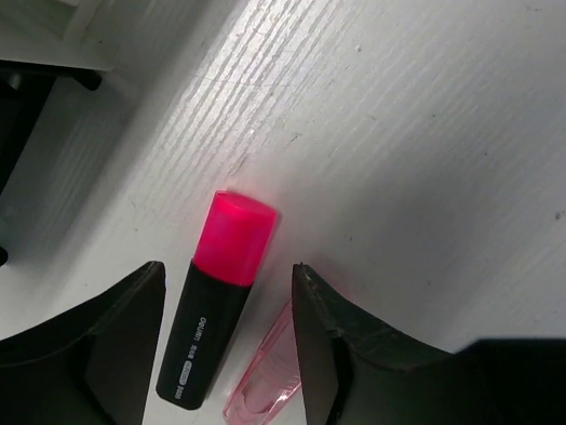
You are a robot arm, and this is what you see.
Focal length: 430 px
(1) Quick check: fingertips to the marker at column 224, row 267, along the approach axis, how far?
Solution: 0.5 inches
